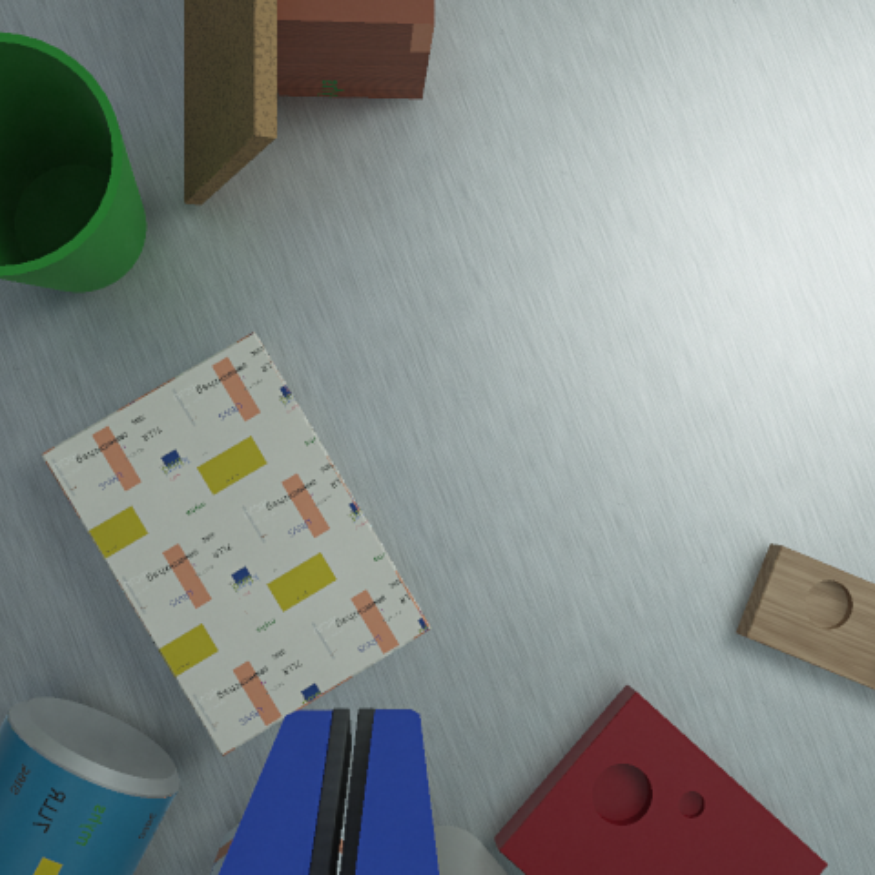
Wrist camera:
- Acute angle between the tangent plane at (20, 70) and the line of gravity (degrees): 7 deg
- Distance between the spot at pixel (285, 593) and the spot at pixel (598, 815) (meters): 0.149 m
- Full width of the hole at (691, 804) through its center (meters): 0.010 m
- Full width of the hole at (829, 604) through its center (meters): 0.020 m
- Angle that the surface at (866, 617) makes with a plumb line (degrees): 90 deg
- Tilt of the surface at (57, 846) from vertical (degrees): 77 deg
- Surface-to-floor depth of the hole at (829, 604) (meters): 0.005 m
